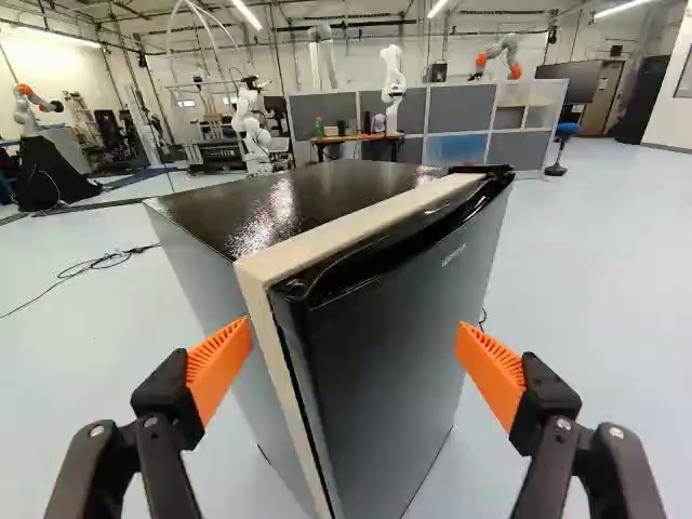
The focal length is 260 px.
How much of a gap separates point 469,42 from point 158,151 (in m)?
8.262

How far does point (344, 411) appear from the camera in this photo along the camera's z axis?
0.257 meters

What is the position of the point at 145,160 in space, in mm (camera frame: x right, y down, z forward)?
(-5215, -2755, 6205)

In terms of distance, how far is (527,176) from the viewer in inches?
141.70

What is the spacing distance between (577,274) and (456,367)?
1.518 meters

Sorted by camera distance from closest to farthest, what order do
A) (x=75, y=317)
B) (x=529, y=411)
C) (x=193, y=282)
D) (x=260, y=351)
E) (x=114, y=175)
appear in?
(x=529, y=411), (x=260, y=351), (x=193, y=282), (x=75, y=317), (x=114, y=175)

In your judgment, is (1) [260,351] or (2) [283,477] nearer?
(1) [260,351]

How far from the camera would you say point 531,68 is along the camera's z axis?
674.2 cm

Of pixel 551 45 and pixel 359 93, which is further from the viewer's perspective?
pixel 551 45

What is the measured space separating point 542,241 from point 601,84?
25.738ft

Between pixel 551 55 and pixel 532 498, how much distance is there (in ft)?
32.662

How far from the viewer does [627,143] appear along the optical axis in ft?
19.642

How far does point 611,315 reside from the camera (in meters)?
1.240

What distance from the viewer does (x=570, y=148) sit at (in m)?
6.018

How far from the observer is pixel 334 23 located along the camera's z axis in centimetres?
604.1

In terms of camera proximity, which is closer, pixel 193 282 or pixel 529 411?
pixel 529 411

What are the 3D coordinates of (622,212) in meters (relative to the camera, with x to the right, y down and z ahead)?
(2.502, -0.572, 2.381)

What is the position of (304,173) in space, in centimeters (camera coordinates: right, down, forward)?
(-10.6, -19.7, 51.3)

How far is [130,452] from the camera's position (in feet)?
0.331

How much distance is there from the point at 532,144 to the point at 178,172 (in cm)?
661.3

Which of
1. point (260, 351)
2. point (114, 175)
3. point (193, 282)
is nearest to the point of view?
point (260, 351)

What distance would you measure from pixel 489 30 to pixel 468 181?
9071 mm

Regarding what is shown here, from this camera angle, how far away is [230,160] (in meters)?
5.273
